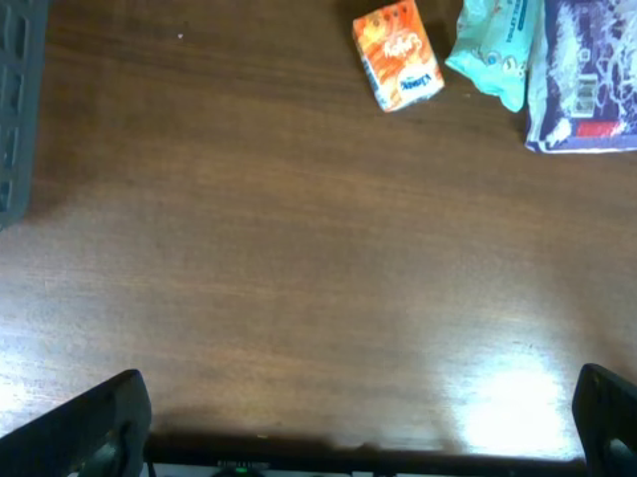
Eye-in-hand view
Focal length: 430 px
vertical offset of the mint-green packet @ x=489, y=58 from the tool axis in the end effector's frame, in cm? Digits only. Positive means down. -5.1
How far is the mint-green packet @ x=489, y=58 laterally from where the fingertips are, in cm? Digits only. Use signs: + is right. 9.8
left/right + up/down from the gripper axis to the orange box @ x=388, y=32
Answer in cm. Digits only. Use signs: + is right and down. 1.9, -7.0
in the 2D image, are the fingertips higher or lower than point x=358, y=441 higher
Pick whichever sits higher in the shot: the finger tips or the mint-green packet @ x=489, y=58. the mint-green packet @ x=489, y=58
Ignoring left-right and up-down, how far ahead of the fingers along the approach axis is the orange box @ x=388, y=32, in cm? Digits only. 30.6
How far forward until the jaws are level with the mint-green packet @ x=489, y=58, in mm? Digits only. 297
